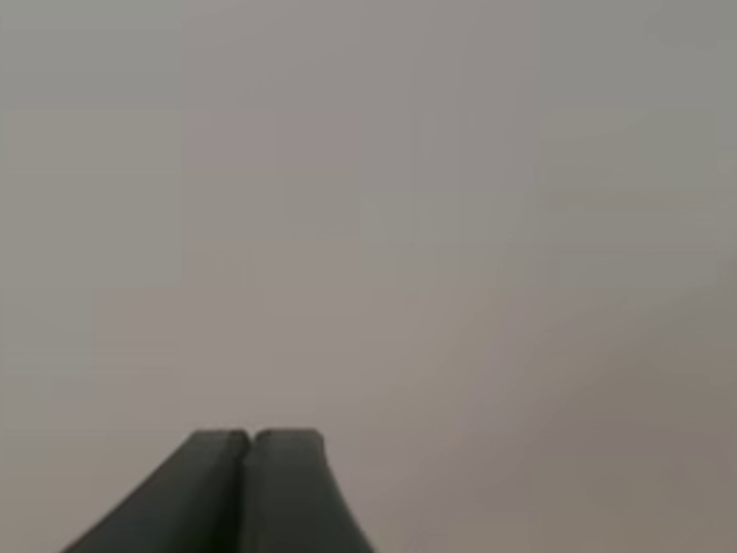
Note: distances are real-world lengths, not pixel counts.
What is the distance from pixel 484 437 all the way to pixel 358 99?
191 millimetres

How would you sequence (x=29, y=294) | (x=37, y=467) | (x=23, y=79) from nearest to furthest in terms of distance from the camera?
(x=23, y=79) → (x=29, y=294) → (x=37, y=467)

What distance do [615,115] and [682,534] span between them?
0.266 metres

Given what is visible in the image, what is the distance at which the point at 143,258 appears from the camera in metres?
0.418

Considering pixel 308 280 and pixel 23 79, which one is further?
pixel 308 280

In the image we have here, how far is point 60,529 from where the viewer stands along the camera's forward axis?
1.659 ft

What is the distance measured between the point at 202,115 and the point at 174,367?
4.71 inches

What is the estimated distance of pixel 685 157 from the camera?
0.426 metres

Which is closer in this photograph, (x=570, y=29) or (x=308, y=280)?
(x=570, y=29)

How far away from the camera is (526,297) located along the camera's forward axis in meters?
0.458

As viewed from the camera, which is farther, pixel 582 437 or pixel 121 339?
pixel 582 437

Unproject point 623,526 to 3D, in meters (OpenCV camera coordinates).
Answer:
(0.131, 0.129, 0.562)

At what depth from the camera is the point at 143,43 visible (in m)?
0.364

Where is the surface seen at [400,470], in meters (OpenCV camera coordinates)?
(0.015, 0.091, 0.513)

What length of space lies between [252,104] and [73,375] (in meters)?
0.145

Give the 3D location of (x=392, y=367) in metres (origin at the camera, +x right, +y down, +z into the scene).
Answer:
(0.010, 0.039, 0.471)

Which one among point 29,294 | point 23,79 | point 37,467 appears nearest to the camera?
point 23,79

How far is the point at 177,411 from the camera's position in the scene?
47.0 cm

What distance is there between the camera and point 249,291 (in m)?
0.436

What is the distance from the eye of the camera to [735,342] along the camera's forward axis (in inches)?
19.38

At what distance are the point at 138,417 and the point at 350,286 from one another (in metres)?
0.111

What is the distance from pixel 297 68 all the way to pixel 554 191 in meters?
0.116

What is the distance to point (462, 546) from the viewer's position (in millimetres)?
553
